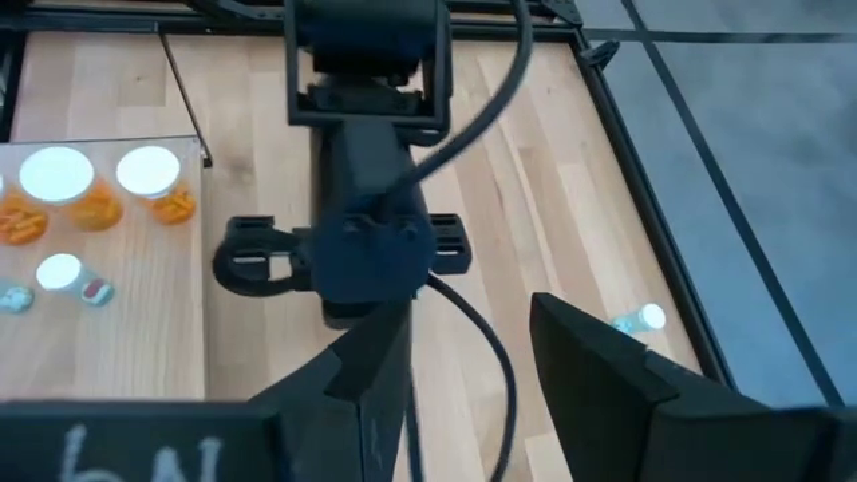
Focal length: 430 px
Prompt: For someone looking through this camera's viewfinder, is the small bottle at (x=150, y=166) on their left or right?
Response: left

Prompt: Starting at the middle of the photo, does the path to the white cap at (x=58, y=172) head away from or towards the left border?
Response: towards

